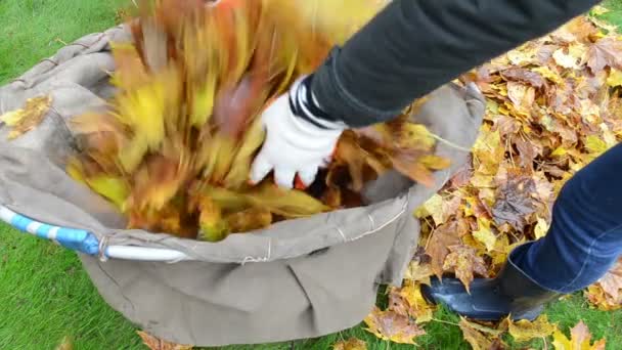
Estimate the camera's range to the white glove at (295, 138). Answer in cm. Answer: 134 cm
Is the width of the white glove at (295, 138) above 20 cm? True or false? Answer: False
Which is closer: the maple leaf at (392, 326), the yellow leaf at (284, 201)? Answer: The yellow leaf
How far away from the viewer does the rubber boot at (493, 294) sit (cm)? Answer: 183 cm
